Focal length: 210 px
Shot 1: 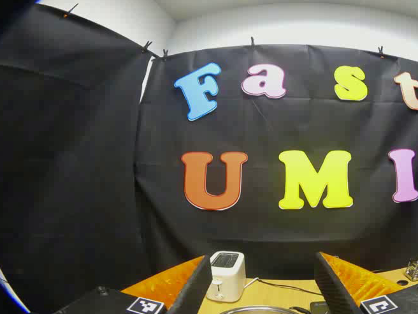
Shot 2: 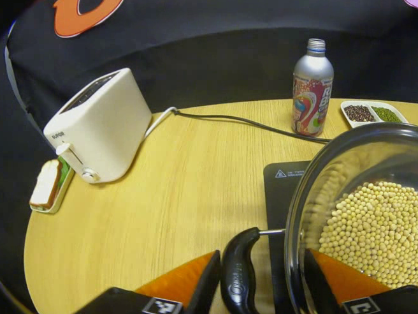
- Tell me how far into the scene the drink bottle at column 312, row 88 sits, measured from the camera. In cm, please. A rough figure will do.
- Roughly 26 centimeters from the viewpoint.
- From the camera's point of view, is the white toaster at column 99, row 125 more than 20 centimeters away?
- yep
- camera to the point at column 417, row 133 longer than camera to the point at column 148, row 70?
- nope
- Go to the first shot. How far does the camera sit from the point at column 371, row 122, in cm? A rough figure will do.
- 75 centimeters or so.
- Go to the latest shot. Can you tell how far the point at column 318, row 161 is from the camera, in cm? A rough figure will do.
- Looks like 14 centimeters.
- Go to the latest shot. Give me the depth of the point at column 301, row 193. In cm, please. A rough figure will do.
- The camera is 13 centimeters from the point at column 301, row 193.
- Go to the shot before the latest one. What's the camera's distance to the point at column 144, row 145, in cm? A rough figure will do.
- About 103 centimeters.
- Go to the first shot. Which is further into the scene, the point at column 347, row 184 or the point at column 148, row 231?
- The point at column 148, row 231 lies farther out.
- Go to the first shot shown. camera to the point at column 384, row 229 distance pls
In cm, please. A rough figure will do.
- I'd say 60 centimeters.
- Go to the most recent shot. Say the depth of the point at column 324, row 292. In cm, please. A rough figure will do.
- Close to 7 centimeters.
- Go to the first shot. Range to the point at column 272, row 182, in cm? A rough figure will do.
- About 82 centimeters from the camera.
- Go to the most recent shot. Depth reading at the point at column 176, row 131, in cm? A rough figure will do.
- Around 44 centimeters.
